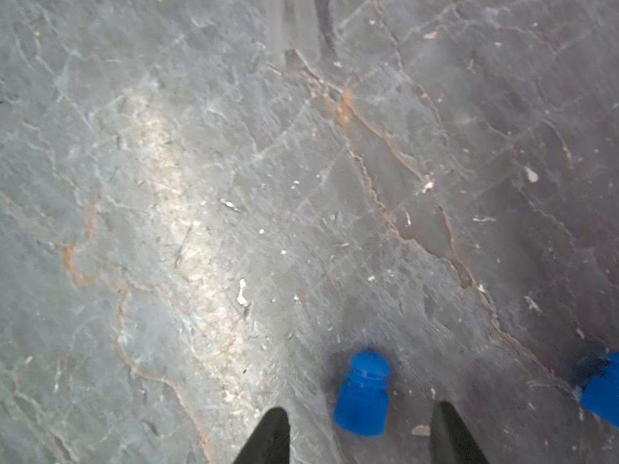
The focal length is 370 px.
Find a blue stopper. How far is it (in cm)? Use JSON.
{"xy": [361, 408], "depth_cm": 11.7}
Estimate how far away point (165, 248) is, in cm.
12.2
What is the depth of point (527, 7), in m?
0.120
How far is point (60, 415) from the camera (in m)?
0.124
